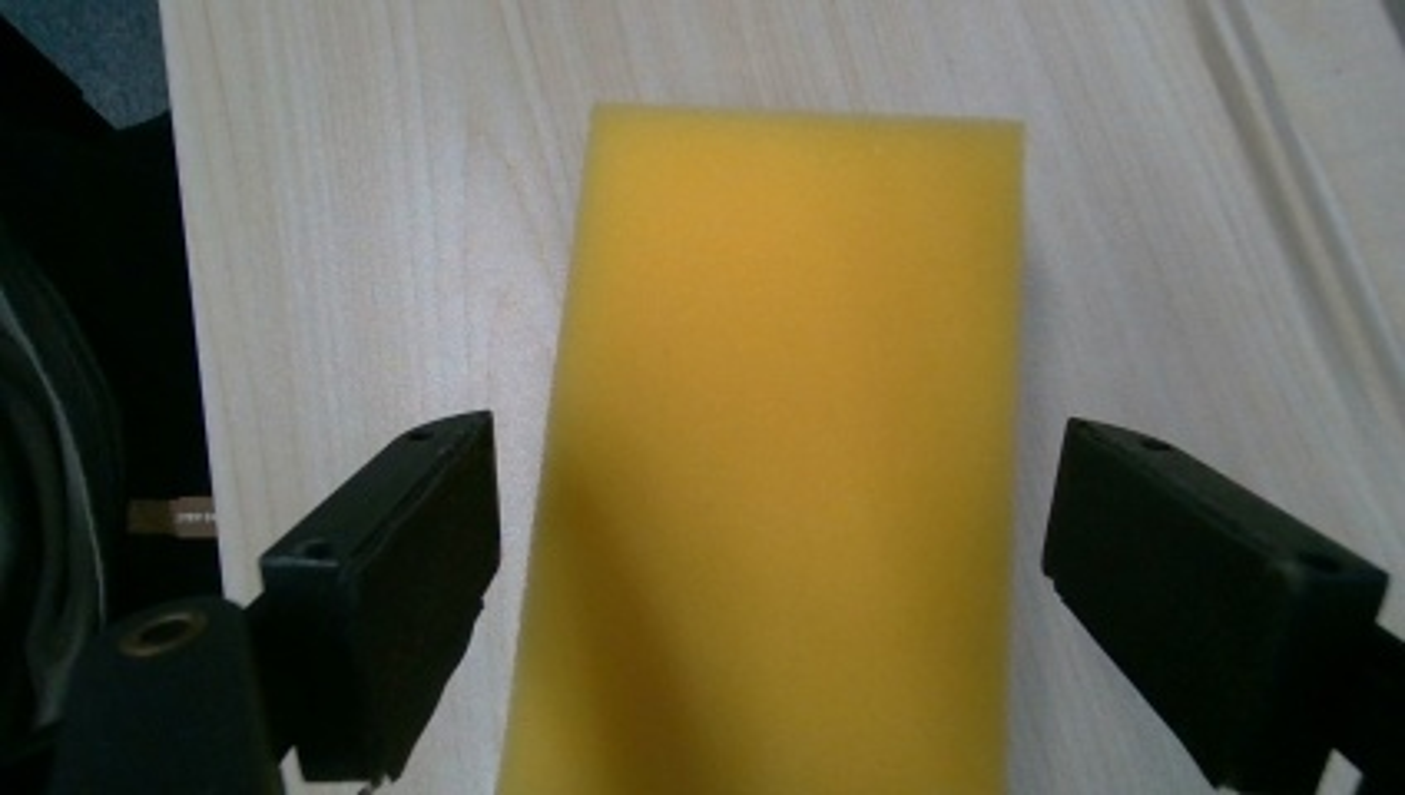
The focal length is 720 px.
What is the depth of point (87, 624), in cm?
22.1
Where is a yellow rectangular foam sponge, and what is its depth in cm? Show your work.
Location: (763, 647)
Edges: (549, 449), (1013, 465)
Apparent size = √((1013 - 549)² + (465 - 449)²) = 464 px
True size ≈ 6.8 cm
Depth = focal length · true size / apparent size = 720 · 6.8 / 464 = 10.6 cm
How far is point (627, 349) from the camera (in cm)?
11.0
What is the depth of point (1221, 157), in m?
0.140
